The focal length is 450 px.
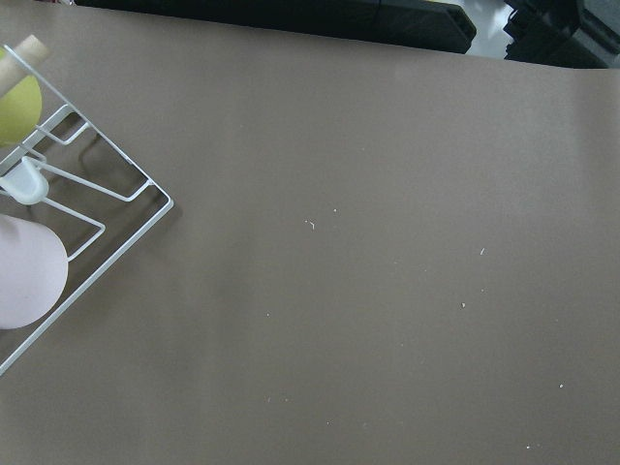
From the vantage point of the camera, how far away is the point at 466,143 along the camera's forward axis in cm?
44.7

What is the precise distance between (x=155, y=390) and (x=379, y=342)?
200 mm

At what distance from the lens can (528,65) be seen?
466mm

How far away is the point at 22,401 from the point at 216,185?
0.245 m

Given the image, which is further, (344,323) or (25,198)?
(344,323)

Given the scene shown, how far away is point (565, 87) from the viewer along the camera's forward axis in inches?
18.34

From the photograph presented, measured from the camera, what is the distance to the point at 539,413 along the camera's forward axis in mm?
415

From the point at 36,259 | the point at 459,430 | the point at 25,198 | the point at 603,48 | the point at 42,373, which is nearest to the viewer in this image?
the point at 25,198

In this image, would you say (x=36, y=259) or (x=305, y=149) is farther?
(x=305, y=149)

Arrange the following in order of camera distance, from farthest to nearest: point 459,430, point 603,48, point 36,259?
point 603,48, point 459,430, point 36,259

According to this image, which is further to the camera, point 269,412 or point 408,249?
point 408,249

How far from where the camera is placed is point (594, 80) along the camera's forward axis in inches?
18.44

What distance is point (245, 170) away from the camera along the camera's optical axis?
42.2 centimetres

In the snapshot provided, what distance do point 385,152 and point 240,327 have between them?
0.703 feet

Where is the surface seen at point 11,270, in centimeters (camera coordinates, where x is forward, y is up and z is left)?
(26.8, -2.1, 17.9)

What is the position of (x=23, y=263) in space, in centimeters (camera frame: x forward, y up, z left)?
(27.7, -1.7, 17.7)

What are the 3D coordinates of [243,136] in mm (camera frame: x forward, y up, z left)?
(427, 94, 63)

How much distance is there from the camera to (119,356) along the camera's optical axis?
0.388 m

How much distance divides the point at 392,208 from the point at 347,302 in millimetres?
100

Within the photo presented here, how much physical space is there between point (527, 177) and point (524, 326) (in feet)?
0.479

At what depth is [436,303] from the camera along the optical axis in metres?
0.421

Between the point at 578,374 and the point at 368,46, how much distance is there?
377 mm

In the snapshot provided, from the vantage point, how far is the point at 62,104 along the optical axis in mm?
414
